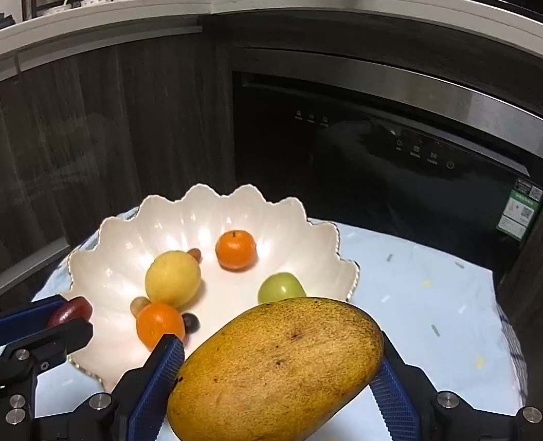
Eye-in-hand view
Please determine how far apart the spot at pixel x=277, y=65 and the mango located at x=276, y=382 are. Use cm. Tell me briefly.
roughly 54.1 centimetres
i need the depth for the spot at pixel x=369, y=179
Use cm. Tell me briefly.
I'd say 49.9 centimetres.
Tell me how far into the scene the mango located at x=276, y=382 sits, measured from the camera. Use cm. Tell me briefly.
Its depth is about 8.1 centimetres.
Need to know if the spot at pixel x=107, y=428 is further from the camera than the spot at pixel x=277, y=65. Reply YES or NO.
NO.
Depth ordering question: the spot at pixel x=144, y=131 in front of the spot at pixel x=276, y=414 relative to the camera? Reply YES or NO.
NO.
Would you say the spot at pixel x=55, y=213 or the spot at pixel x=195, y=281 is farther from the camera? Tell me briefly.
The spot at pixel x=55, y=213, it's more distant.
